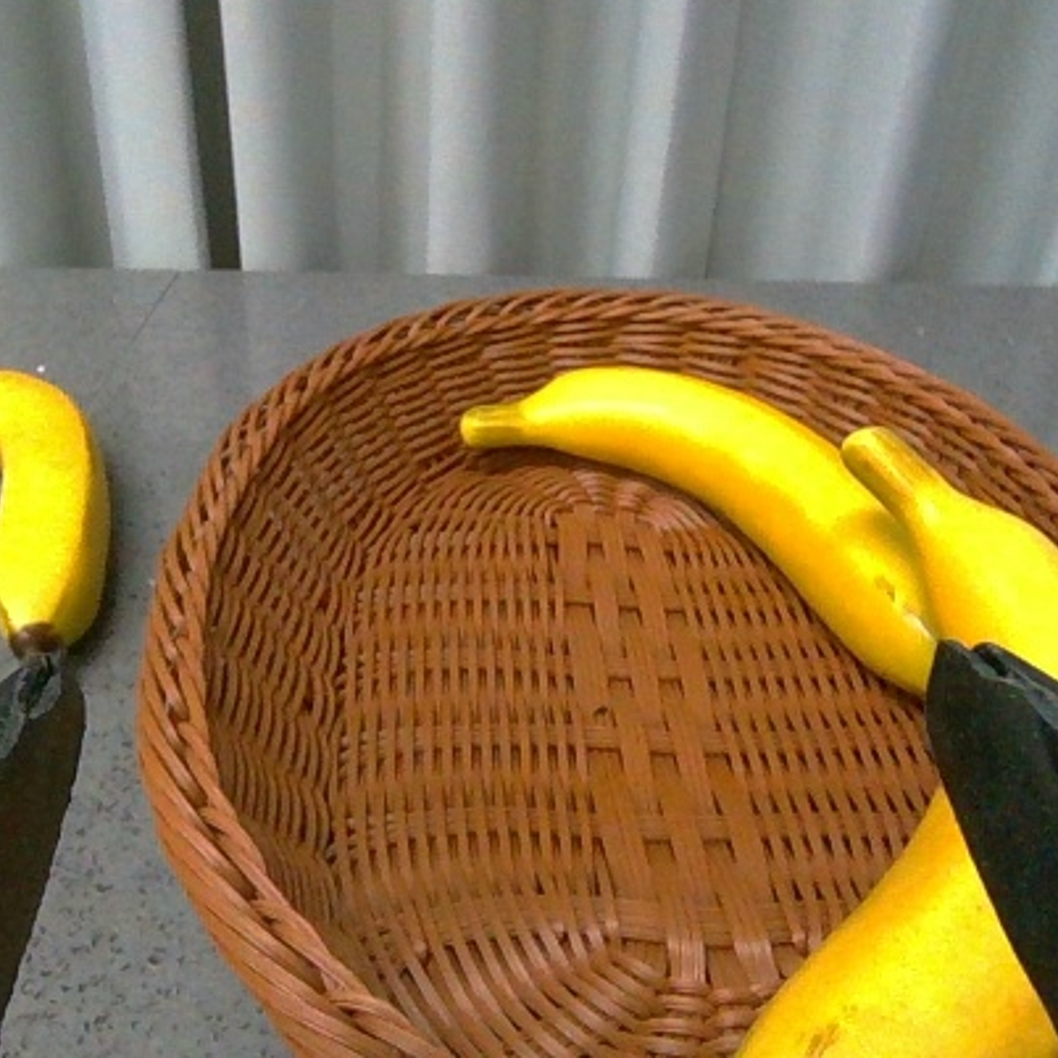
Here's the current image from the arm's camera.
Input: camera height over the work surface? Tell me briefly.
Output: The lens's height over the work surface is 22.7 cm.
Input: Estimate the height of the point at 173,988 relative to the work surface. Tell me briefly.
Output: Relative to the work surface, the height of the point at 173,988 is 0.0 cm.
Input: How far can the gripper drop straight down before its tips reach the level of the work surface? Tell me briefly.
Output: The tool tip's height over the work surface is 15.8 cm.
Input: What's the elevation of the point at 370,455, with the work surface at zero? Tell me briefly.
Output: The point at 370,455 is 3.1 cm above the work surface.
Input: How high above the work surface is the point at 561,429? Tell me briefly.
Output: The point at 561,429 is 3.4 cm above the work surface.
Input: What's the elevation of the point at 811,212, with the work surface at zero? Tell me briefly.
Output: The point at 811,212 is 3.4 cm above the work surface.
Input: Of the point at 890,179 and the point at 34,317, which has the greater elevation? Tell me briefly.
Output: Of the point at 890,179 and the point at 34,317, the point at 890,179 is higher.
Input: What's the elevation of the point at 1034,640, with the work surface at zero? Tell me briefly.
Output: Relative to the work surface, the height of the point at 1034,640 is 6.4 cm.
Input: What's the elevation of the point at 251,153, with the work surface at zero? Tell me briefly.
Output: Relative to the work surface, the height of the point at 251,153 is 7.1 cm.
